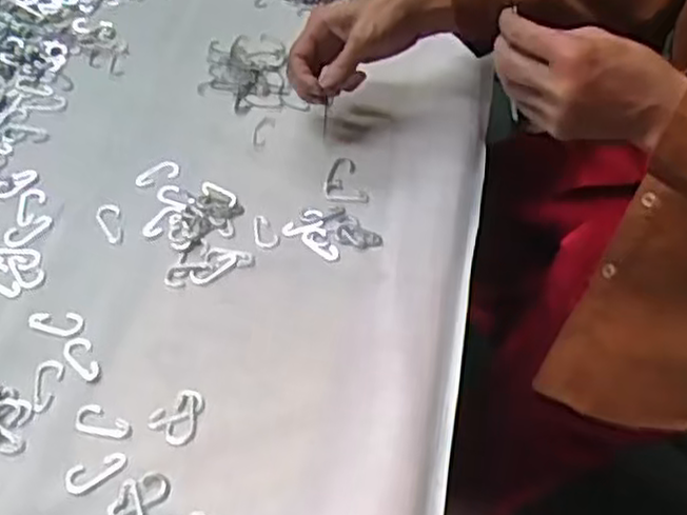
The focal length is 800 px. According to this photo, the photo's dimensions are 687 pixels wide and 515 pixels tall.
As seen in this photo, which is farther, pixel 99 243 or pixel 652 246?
pixel 652 246

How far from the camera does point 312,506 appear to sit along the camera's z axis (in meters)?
0.482

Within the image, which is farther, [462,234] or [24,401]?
[462,234]

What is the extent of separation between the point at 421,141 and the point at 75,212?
293 mm

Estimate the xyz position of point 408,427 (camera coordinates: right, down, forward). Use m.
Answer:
(0.042, 0.111, 0.519)

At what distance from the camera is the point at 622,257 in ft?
2.293

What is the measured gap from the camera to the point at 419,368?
0.548m

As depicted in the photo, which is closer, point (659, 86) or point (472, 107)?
point (659, 86)

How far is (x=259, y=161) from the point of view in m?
0.675

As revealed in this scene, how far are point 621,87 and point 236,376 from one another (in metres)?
0.312

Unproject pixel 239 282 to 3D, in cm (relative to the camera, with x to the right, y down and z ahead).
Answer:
(-7.6, 1.9, 59.1)

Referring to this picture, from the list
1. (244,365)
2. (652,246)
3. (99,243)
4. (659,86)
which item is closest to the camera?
(659,86)

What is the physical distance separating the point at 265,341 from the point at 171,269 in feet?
0.323

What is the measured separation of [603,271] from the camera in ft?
2.301

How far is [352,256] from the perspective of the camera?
0.609m

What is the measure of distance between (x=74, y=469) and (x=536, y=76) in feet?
1.242

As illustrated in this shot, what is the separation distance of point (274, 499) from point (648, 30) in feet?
1.668

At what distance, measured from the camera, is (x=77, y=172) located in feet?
2.163

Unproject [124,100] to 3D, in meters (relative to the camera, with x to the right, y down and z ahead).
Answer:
(-0.195, -0.140, 0.722)

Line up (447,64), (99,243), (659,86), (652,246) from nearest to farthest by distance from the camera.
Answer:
(659,86) < (99,243) < (652,246) < (447,64)

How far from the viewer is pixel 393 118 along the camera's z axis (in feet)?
2.368

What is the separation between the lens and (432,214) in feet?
2.104

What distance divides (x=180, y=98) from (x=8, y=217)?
0.191 meters
